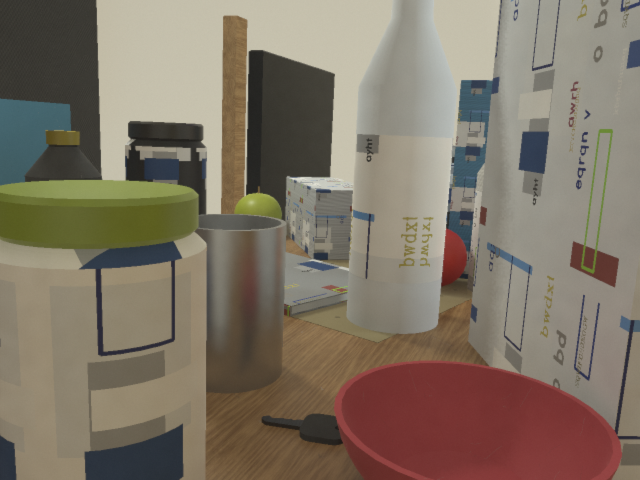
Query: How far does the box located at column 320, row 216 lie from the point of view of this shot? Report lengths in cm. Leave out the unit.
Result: 67
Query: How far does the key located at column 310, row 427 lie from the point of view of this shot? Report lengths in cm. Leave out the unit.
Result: 29
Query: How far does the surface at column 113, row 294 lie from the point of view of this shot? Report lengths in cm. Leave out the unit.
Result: 17
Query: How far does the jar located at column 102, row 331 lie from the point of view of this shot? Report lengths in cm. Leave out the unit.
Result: 17
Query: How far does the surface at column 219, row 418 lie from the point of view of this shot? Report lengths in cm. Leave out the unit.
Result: 30
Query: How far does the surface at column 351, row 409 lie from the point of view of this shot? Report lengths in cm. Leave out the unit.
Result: 25
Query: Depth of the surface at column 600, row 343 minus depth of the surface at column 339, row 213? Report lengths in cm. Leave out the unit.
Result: -43
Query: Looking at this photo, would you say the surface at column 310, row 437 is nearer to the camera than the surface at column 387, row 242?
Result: yes
